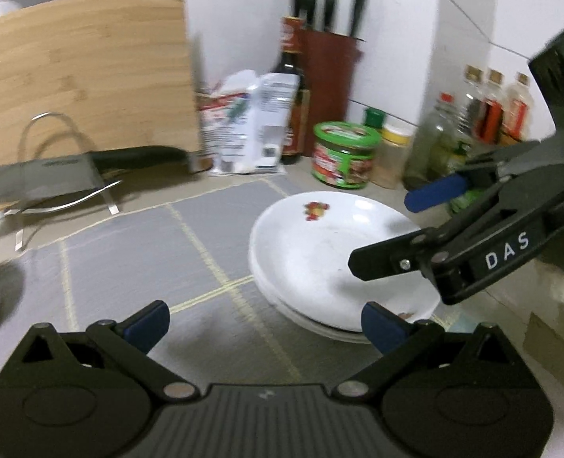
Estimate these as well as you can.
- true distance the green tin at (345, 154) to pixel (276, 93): 132 millimetres
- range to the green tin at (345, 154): 402 millimetres
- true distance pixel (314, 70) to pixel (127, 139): 302 millimetres
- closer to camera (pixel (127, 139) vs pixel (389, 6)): pixel (127, 139)
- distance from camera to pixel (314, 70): 422 millimetres
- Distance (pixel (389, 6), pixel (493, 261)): 497 millimetres
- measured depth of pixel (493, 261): 85 millimetres
